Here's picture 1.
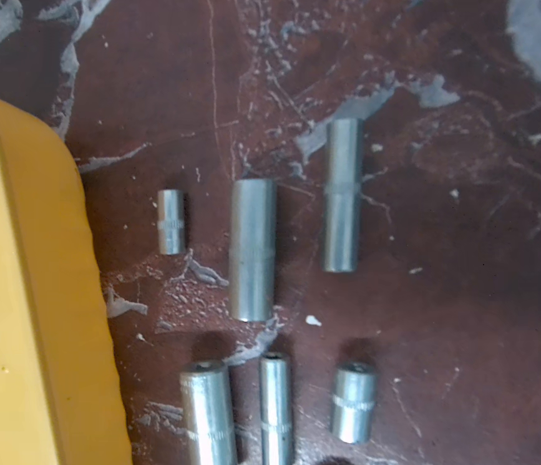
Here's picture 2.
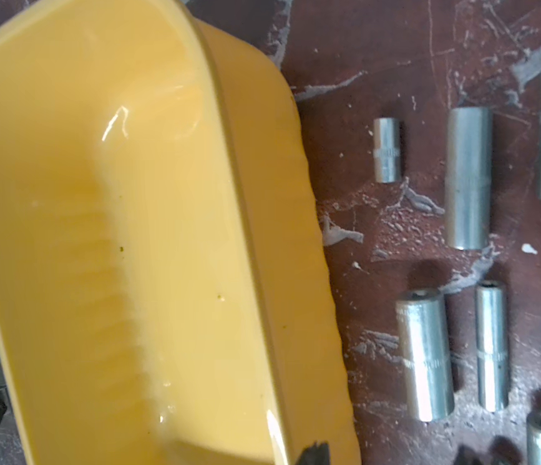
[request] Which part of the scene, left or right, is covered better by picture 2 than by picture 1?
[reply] left
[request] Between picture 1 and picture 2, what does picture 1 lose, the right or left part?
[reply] left
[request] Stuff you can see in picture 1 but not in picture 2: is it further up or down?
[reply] up
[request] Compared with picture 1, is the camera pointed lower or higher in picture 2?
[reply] lower
